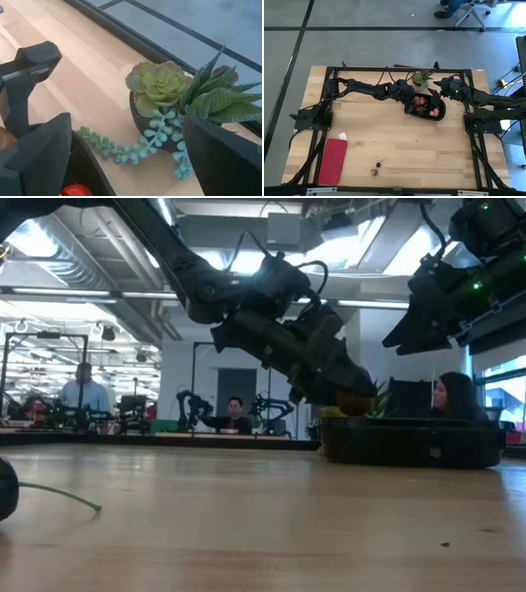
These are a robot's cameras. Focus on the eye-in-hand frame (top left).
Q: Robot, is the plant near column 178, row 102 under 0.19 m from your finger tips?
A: Yes.
